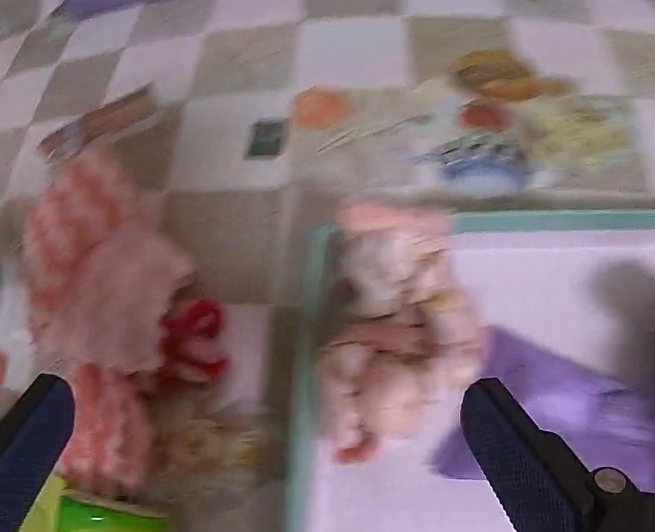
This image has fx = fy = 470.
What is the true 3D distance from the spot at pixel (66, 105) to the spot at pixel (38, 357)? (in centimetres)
Around 18.2 cm.

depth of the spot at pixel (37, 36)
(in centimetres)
Around 32.8 cm.

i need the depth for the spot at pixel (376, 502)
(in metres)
Around 0.175 m.

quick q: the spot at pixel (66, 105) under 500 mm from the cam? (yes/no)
Yes.

